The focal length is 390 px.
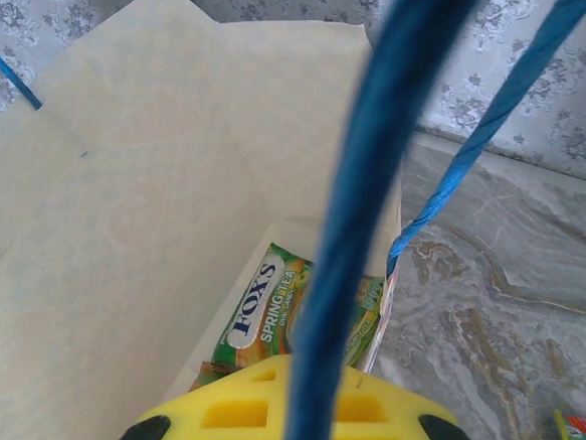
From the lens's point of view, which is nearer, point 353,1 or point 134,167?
point 134,167

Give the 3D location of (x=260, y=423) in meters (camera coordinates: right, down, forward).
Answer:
(-0.006, 0.037, 0.071)

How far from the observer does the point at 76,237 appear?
0.242m

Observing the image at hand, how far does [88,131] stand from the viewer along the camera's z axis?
9.24 inches

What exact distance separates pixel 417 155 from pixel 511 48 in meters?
0.145

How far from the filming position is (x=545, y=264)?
372 millimetres

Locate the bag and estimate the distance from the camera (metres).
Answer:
(148, 183), 0.278 metres

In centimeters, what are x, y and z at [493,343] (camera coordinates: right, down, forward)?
(17.8, 11.0, 34.7)

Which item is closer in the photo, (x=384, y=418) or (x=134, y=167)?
(x=384, y=418)

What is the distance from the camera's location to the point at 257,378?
3.05 inches

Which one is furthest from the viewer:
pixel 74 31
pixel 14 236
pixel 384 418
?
pixel 74 31

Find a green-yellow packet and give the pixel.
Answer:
[268, 309]

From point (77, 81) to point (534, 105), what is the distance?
1.312ft

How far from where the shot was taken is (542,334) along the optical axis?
342mm

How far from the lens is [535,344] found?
33.9 cm

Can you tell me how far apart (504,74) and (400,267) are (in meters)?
0.213

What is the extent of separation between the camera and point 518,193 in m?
0.414

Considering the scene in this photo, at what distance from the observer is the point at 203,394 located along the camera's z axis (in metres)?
0.071

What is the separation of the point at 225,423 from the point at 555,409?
0.347 m
